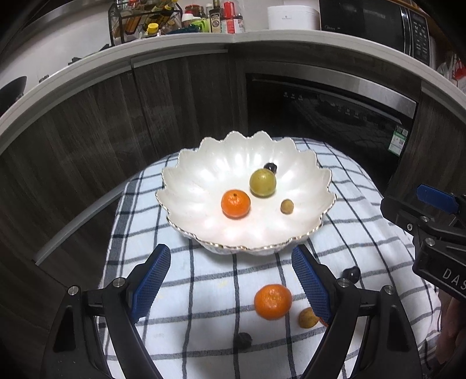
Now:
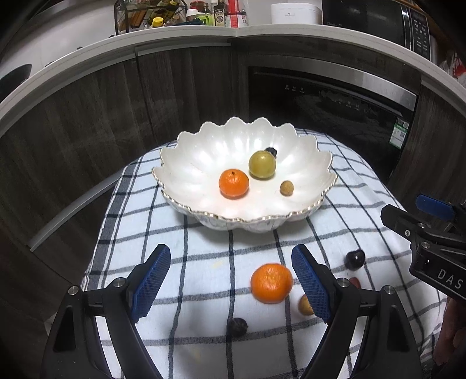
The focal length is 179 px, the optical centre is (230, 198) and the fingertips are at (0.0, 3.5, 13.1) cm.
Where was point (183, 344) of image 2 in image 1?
[195, 357]
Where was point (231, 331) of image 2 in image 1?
[238, 344]
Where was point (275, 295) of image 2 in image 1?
[276, 313]
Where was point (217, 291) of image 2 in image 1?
[223, 309]
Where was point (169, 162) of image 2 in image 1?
[171, 182]
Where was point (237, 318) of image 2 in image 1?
[242, 333]
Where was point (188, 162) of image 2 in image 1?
[190, 180]
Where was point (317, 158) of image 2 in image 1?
[317, 174]
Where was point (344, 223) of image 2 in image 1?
[341, 239]
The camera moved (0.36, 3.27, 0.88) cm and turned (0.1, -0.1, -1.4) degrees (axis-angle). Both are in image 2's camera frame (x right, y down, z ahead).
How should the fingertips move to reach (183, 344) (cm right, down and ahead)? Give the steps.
Match in image 1: (195, 357)
Lens distortion: too large to triangulate
Depth ≈ 13.6 cm
Right of the camera ≈ -4.9 cm
Down from the camera ≈ 15.2 cm
Offset = (right, down, depth) - fingertips = (-4.9, 15.2, 13.6) - (0.0, 3.5, 13.1) = (-4.9, 11.7, 0.5) cm
If I closed now, would that point be between the fingertips? no
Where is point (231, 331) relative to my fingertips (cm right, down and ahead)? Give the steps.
Match in image 1: (238, 344)
Lens distortion: too large to triangulate
Depth ≈ 14.2 cm
Right of the camera ≈ 0.1 cm
Down from the camera ≈ 13.2 cm
Offset = (right, down, depth) - fingertips = (0.1, 13.2, 14.2) - (0.0, 3.5, 13.1) = (0.1, 9.7, 1.1) cm
If I closed now, would that point be between the fingertips? no
